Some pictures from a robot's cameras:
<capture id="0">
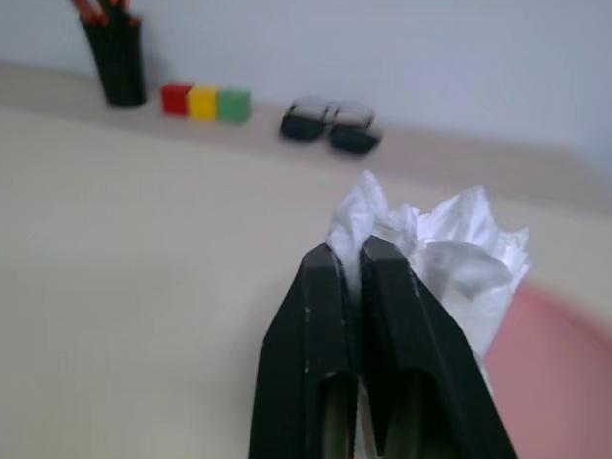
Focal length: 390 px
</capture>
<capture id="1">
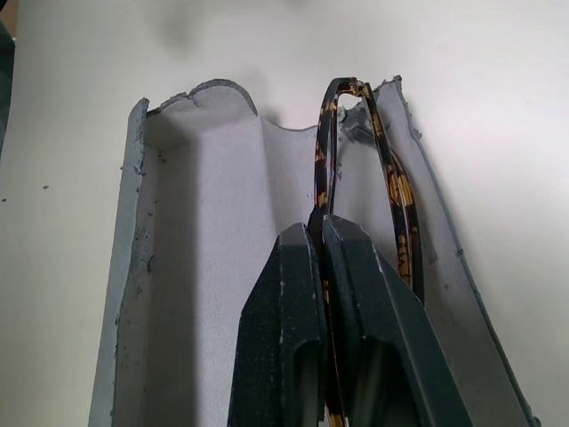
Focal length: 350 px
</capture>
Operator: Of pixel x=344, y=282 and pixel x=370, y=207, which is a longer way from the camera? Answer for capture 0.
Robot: Pixel x=370, y=207.
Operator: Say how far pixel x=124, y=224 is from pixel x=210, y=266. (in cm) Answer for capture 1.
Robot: Around 3.7 cm.
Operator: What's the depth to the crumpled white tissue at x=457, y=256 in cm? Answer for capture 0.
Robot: Around 10.3 cm.
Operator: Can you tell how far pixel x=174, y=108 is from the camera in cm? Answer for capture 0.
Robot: Around 58.5 cm.
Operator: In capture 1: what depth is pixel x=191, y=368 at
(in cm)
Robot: Around 12.3 cm.
